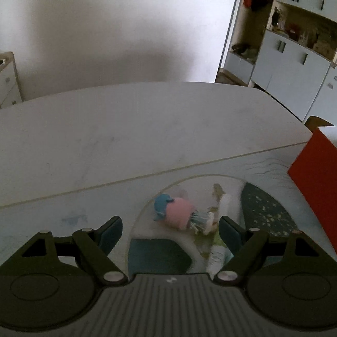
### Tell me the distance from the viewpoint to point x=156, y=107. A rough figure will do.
38 centimetres

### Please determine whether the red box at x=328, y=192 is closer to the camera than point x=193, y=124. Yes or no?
yes

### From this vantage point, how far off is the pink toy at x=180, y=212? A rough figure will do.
20 centimetres

